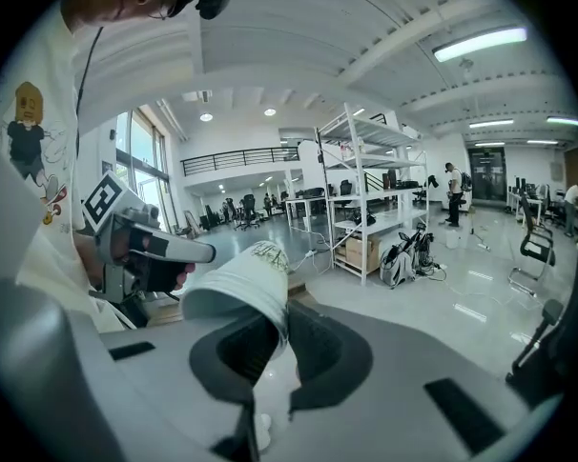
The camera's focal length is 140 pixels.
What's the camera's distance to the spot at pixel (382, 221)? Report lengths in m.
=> Around 1.77 m.
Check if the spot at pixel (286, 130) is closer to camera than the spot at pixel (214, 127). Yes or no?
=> No.
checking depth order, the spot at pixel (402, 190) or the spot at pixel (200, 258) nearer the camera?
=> The spot at pixel (200, 258).
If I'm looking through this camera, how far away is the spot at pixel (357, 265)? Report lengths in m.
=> Around 1.68 m.
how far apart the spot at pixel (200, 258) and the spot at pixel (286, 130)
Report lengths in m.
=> Around 8.23 m.
